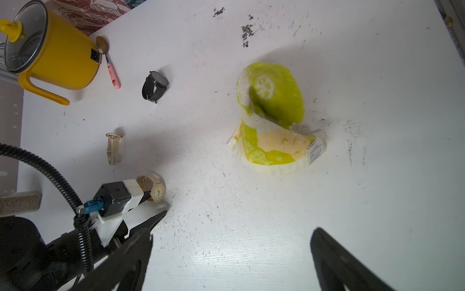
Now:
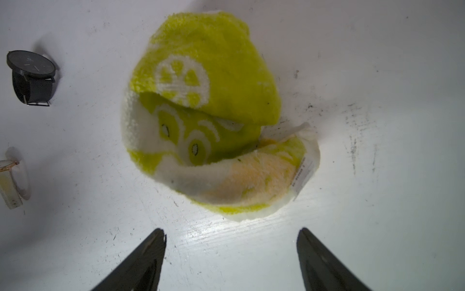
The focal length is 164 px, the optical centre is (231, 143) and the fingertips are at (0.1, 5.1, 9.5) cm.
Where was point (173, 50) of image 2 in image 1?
[261, 74]
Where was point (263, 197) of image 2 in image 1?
[292, 149]
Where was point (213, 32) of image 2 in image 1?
[277, 70]
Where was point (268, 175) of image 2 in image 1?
[295, 137]
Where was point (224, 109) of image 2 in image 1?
[276, 104]
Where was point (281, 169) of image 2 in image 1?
[302, 138]
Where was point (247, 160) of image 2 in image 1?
[285, 128]
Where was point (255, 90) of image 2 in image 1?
[292, 98]
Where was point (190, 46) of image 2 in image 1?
[267, 74]
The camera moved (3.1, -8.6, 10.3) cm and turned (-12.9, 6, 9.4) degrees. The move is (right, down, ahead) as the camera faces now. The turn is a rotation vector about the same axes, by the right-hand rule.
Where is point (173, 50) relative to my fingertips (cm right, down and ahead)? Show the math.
Same point in image 1: (261, 74)
Lens distortion: small
Without the rotation = (261, 74) rotated by (12.9, -6, -9.4) degrees = (230, 23)
Shift in x = 230 - 173 = 57 px
Pixels from centre = 230 - 231 = -1 px
Depth = (focal length · move right - pixels from centre · move ahead) / shift = (164 · 3.1 - (-1) · 10.3) / 57 = (508.4 - (-10.3)) / 57 = 518.7 / 57 = 9.1 cm
Right of the camera ≈ -3.2 cm
Down from the camera ≈ -4.8 cm
From the fingertips = (right, down, depth) - fingertips = (-3.2, -4.8, 9.1) - (0.1, 5.1, 9.5) = (-3.3, -9.9, -0.4) cm
Would closing now pinch that exact spot? no
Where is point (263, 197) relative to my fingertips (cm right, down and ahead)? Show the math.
Same point in image 1: (292, 149)
Lens distortion: small
Without the rotation = (292, 149) rotated by (12.9, -6, -9.4) degrees = (271, 104)
Shift in y = 104 - 197 = -93 px
Pixels from centre = 104 - 143 = -39 px
Depth = (focal length · move down - pixels from centre · move ahead) / shift = (164 · (-8.6) - (-39) · 10.3) / (-93) = (-1410.4 - (-401.7)) / (-93) = -1008.7 / (-93) = 10.8 cm
Right of the camera ≈ 2.2 cm
Down from the camera ≈ 3.4 cm
From the fingertips = (right, down, depth) - fingertips = (2.2, 3.4, 10.8) - (0.1, 5.1, 9.5) = (2.1, -1.7, 1.3) cm
Would closing now pinch that exact spot? no
